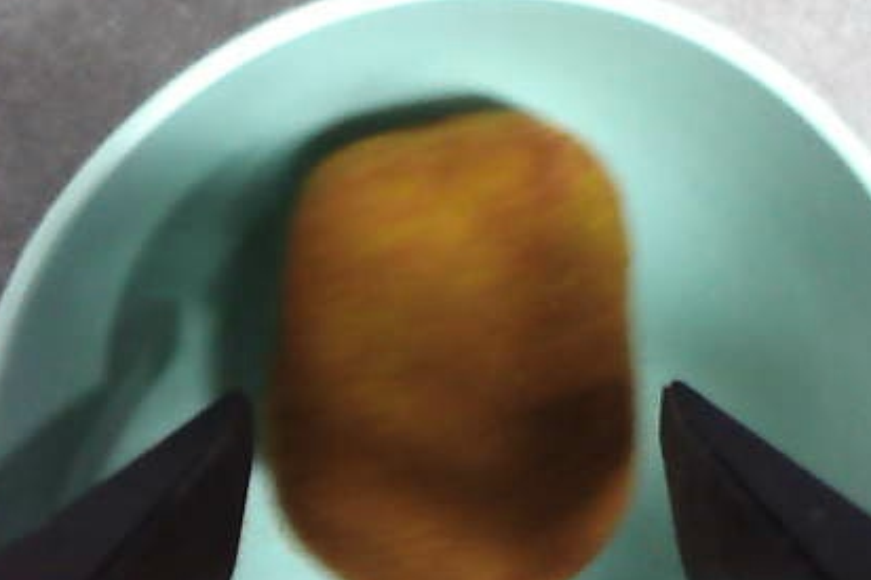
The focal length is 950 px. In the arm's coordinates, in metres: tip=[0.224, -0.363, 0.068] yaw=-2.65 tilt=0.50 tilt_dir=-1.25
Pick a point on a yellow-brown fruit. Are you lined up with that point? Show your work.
Yellow-brown fruit: at (450, 308)
Going straight down, the gripper lands at: (468, 415)
Offset right in the picture ≈ -0.003 m
Offset up in the picture ≈ 0.013 m
Picture right, in the arm's axes = (cos(yaw), sin(yaw)) = (cos(-2.65), sin(-2.65)) = (-0.882, -0.472)
Picture up, in the arm's axes = (-sin(yaw), cos(yaw)) = (0.472, -0.882)
Move = offset right · picture right + offset up · picture up = -0.003 · (-0.882, -0.472) + 0.013 · (0.472, -0.882) = (0.009, -0.010) m
New position = tip + move = (0.224, -0.363) + (0.009, -0.010) = (0.233, -0.373) m
Length of the move = √(0.009² + (-0.010)²) = 0.013 m
Lined up (within 0.02 m)? 0.013 < 0.02, so yes
